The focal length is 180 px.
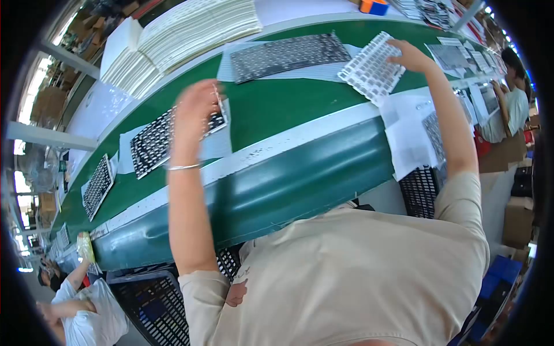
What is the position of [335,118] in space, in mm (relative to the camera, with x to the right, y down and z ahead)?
(131, -126, 358)

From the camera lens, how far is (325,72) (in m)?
0.36

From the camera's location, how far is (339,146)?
381 mm

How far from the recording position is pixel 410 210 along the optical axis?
3.127ft

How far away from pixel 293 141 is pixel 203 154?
200 millimetres

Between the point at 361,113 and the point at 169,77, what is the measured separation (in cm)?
54.0

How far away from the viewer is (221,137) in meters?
0.38

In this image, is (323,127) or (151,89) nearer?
(323,127)

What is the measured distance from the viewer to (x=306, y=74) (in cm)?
36.8

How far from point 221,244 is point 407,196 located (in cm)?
118.6

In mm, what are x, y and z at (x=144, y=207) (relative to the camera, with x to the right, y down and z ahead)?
(-368, 89, 393)

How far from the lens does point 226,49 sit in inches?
15.22

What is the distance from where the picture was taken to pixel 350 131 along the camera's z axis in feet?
1.26

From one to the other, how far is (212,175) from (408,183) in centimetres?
112.8

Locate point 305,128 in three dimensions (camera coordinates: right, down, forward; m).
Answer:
(0.066, -0.102, 0.367)

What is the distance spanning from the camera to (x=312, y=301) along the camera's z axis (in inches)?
6.31

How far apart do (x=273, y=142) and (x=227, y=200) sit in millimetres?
168

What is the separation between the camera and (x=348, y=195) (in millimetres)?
353

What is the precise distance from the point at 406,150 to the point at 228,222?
44.5cm
